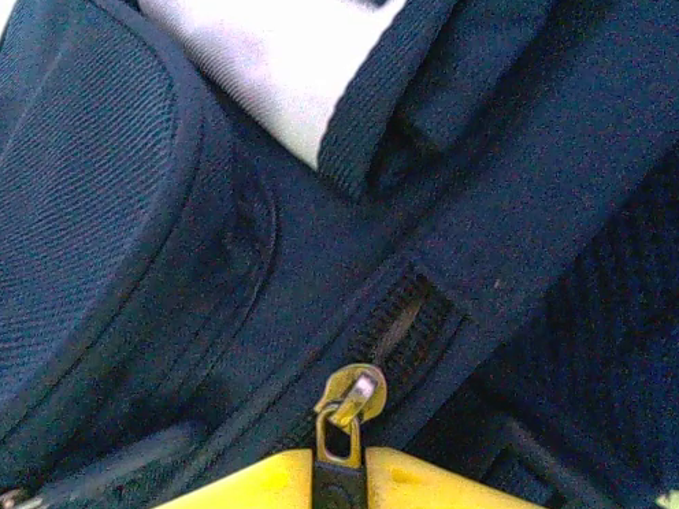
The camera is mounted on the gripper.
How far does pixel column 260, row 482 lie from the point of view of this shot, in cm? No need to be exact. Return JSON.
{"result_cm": 8}
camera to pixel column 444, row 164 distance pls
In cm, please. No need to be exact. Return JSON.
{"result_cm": 9}
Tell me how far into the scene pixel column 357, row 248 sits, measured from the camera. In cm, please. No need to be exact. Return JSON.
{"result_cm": 9}
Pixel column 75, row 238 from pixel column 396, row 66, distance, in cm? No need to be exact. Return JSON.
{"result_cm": 7}
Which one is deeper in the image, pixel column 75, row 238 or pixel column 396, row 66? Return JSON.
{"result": "pixel column 75, row 238"}
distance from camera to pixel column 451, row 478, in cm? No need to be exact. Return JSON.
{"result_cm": 8}
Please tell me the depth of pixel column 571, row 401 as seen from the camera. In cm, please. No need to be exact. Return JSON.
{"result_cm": 10}
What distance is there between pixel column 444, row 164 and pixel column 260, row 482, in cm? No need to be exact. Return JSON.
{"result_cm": 6}
